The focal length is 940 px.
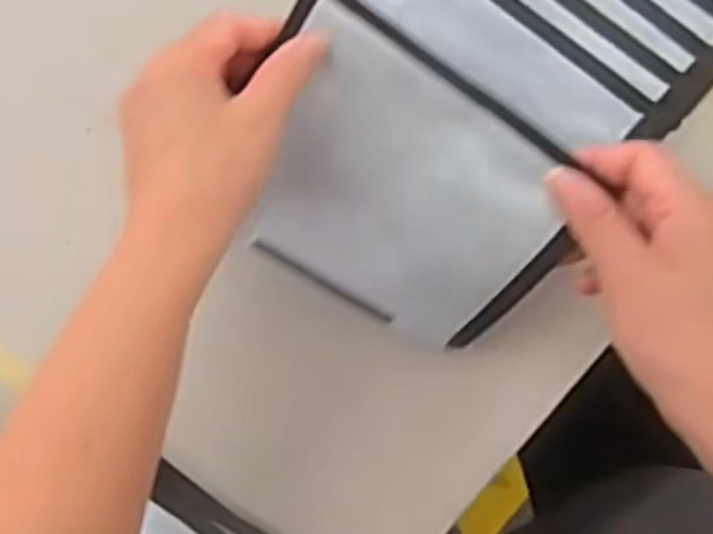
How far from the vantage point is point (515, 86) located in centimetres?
48.1

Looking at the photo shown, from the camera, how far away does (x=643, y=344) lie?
39.5 cm

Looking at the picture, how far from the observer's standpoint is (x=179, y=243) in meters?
0.358

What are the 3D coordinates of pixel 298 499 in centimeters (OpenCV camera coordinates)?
(-3.3, 12.2, 52.5)

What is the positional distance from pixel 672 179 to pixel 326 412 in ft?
0.709

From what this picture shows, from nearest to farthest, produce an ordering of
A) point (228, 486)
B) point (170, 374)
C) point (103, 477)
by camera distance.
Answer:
point (103, 477), point (170, 374), point (228, 486)

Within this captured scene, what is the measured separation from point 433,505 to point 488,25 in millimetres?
252

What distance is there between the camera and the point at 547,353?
0.492m

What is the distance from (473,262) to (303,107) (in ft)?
0.366

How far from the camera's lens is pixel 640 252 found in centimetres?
40.1

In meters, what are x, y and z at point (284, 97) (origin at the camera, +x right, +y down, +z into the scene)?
(-0.032, -0.076, 0.411)

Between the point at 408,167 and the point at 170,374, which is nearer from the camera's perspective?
the point at 170,374

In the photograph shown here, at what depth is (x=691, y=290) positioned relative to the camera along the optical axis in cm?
39.1

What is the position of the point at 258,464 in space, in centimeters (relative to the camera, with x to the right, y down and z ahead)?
(-5.4, 10.4, 52.0)

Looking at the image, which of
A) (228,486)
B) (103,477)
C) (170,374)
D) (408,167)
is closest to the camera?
(103,477)

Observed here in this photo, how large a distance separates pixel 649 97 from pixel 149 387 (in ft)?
0.932

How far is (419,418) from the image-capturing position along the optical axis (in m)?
0.510

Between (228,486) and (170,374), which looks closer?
(170,374)

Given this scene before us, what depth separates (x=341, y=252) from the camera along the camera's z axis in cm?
47.8

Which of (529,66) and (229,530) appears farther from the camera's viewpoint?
(229,530)

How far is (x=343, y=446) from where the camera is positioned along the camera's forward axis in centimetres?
51.8

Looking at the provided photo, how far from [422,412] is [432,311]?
0.058 metres

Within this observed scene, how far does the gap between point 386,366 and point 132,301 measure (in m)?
0.188
